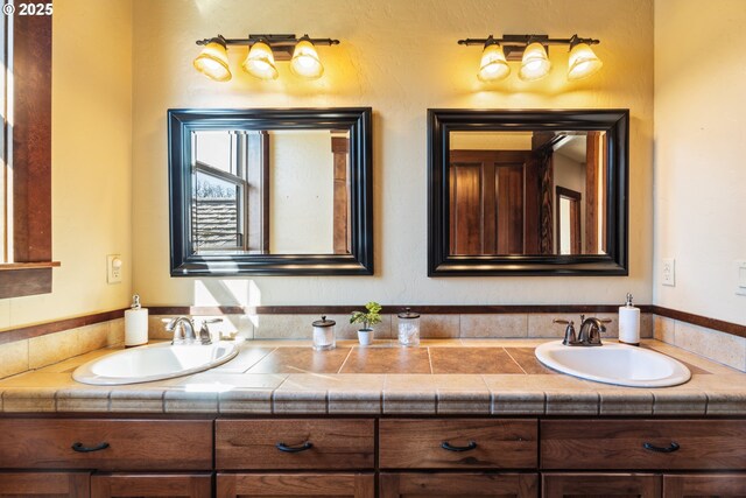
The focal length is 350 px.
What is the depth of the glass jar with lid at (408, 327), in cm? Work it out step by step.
Endpoints: (408, 308), (408, 346)
Actual size ≈ 15.9 cm
Size in pixels = 346 - 308 = 38 px
Distance from the camera = focal length × actual size / size in pixels = 350 × 15.9 / 38 = 146.4 cm
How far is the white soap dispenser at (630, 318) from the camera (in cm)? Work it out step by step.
Endpoints: (629, 292), (629, 344)
Actual size ≈ 21.1 cm
Size in pixels = 344 - 292 = 52 px
Distance from the camera = focal length × actual size / size in pixels = 350 × 21.1 / 52 = 142.0 cm
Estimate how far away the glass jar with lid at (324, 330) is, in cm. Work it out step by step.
Endpoints: (324, 315), (324, 349)
Actual size ≈ 13.7 cm
Size in pixels = 349 - 315 = 34 px
Distance from the camera = focal length × actual size / size in pixels = 350 × 13.7 / 34 = 141.0 cm
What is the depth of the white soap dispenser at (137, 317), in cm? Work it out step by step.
Endpoints: (135, 294), (135, 346)
Actual size ≈ 21.5 cm
Size in pixels = 346 - 294 = 52 px
Distance from the camera = focal length × actual size / size in pixels = 350 × 21.5 / 52 = 144.7 cm
